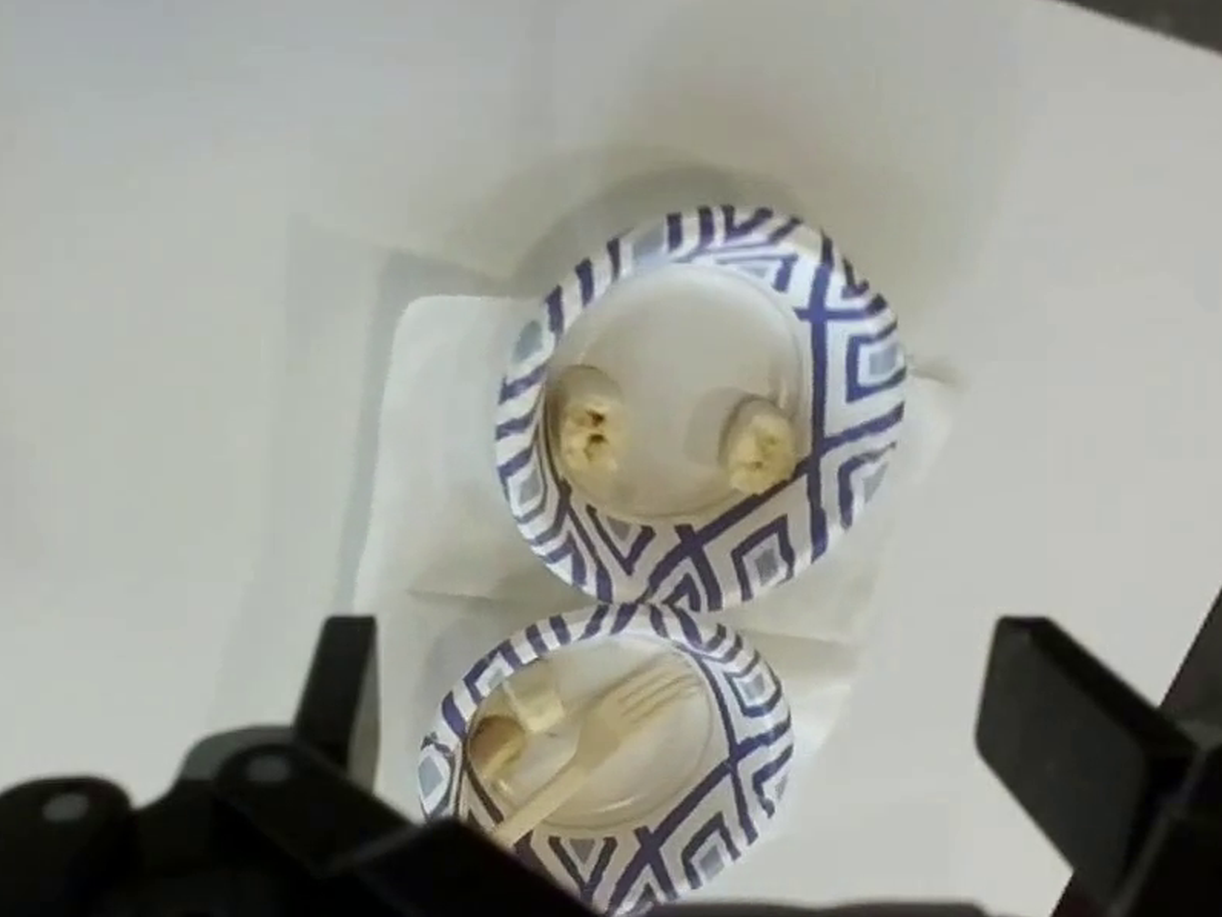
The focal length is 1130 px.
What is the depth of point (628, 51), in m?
0.376
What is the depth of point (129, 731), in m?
0.441
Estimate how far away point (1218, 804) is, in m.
0.107
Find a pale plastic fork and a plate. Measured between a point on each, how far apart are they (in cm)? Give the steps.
Pale plastic fork: pixel (659, 685), depth ~ 47.0 cm
Plate: pixel (699, 562), depth ~ 43.3 cm
Offset across the image ~ 5.2 cm
Depth offset = 47.0 - 43.3 = 3.7 cm
Straight-line distance = sqrt(offset across the image**2 + depth offset**2) = sqrt(5.2**2 + 3.7**2) = 6.4 cm
